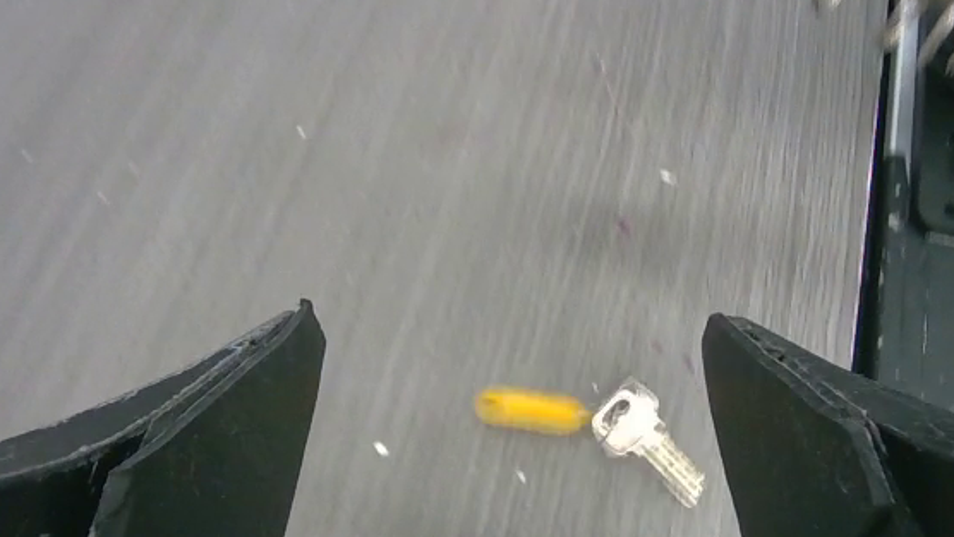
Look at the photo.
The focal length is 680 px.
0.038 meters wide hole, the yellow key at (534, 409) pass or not Yes
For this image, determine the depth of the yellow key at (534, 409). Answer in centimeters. 28.8 centimeters
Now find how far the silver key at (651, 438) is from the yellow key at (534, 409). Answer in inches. 2.0 inches
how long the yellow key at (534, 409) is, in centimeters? 5.0 centimeters
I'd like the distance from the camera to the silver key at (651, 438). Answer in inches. 11.2 inches
